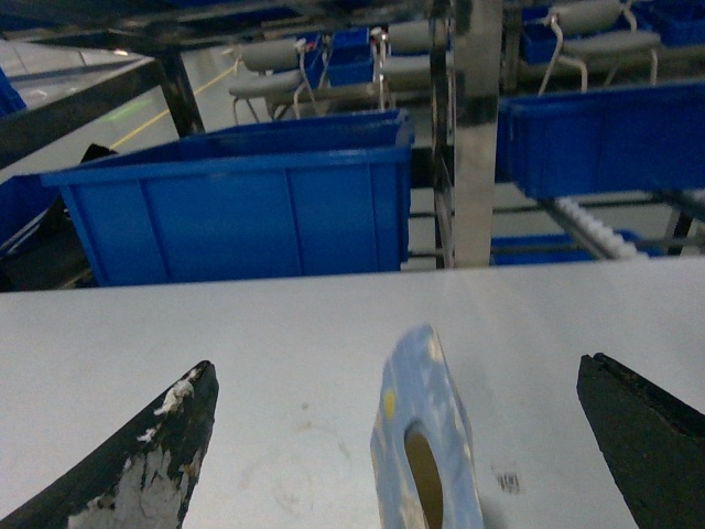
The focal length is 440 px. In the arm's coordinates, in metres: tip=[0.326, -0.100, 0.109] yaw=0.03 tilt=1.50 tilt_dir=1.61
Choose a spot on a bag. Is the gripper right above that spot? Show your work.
Bag: pixel (423, 442)
Where the gripper would land: below the picture
Error right in the picture ≈ 0.006 m
Error up in the picture ≈ 0.032 m
Picture right, in the arm's axes = (cos(yaw), sin(yaw)) = (cos(0.03), sin(0.03)) = (1.000, 0.030)
Picture up, in the arm's axes = (-sin(yaw), cos(yaw)) = (-0.030, 1.000)
Move = error right × picture right + error up × picture up = 0.006 × (1.000, 0.030) + 0.032 × (-0.030, 1.000) = (0.005, 0.032) m
Goal = tip + move = (0.326, -0.100) + (0.005, 0.032) = (0.331, -0.068) m
Distance to move = √(0.005² + 0.032²) = 0.032 m
Lined up (within 0.02 m)? 0.032 ≥ 0.02, so no
